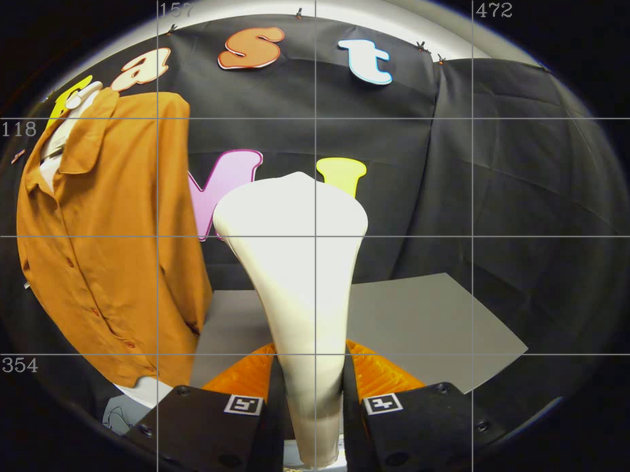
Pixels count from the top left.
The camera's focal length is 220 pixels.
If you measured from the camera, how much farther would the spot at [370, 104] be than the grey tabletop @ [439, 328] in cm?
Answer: 33 cm
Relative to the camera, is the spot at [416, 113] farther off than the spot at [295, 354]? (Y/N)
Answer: Y
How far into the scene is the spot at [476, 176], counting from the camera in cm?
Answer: 65 cm
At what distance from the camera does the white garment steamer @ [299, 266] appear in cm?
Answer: 10 cm
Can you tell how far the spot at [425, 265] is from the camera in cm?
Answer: 89 cm
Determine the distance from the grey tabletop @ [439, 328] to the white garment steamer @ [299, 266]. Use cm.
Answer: 35 cm
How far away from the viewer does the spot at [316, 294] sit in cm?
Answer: 10 cm
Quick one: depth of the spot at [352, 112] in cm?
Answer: 64 cm
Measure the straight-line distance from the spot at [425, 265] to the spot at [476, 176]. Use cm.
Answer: 50 cm
